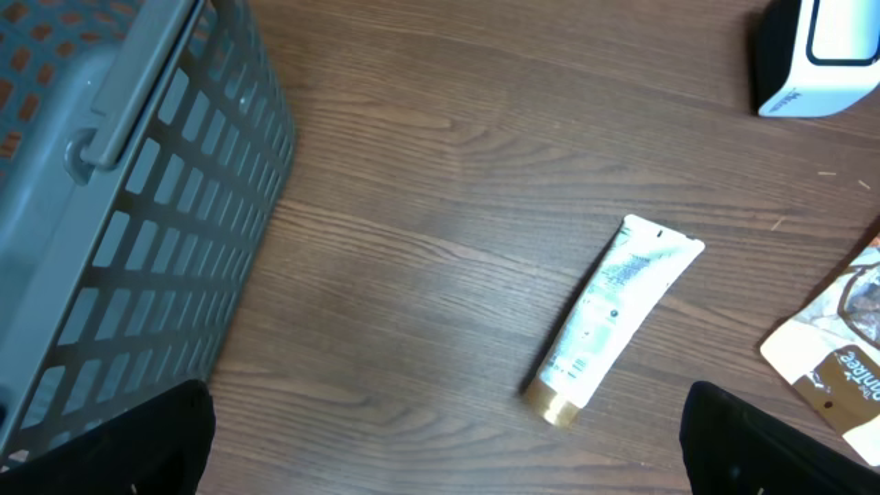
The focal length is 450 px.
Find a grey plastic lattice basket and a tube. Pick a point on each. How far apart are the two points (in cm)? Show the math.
Grey plastic lattice basket: pixel (147, 121), depth ~ 19.0 cm
Tube: pixel (649, 255), depth ~ 40.9 cm
Offset in the image plane ~ 32.2 cm
Depth offset = 40.9 - 19.0 = 21.9 cm
Total distance = sqrt(offset in the image plane**2 + depth offset**2) = sqrt(32.2**2 + 21.9**2) = 38.9 cm
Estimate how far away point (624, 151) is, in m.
0.461
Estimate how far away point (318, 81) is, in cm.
46.5
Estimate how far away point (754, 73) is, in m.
0.476
